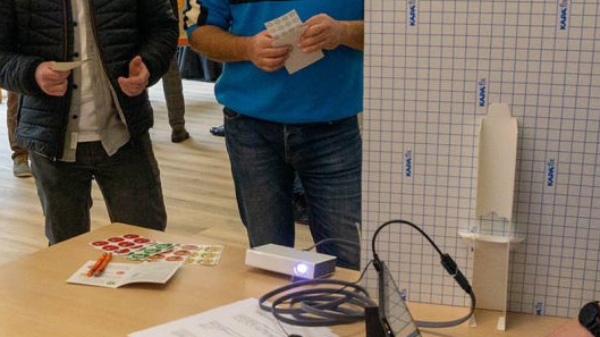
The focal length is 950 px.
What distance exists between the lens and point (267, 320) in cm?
148

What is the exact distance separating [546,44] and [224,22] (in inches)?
39.8

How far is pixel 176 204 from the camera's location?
4701 millimetres

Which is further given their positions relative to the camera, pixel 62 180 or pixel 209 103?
pixel 209 103

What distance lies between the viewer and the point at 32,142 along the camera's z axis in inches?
93.6

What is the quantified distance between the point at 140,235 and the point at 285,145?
0.45 meters

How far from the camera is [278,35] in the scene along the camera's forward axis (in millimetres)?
2040

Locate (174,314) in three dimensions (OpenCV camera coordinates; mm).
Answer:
(-200, 231, 1492)

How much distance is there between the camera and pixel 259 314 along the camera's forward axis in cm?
150

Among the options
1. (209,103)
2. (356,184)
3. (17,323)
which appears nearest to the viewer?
(17,323)

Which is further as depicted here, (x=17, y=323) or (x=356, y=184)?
(x=356, y=184)

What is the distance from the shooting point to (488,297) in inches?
59.3

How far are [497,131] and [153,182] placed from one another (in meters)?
1.27

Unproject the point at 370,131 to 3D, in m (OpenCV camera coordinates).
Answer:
(0.11, -0.06, 1.51)

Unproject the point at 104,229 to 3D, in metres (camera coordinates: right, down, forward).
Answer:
(-0.41, 0.13, 1.97)

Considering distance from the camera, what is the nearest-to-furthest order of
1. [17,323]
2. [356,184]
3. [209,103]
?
[17,323], [356,184], [209,103]

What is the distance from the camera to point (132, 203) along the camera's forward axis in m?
2.48

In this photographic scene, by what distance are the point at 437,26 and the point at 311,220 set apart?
973 millimetres

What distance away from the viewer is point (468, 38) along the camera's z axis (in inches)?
57.0

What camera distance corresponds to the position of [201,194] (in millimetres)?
4911

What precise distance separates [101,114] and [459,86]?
1.18 meters

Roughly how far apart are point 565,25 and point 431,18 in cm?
19
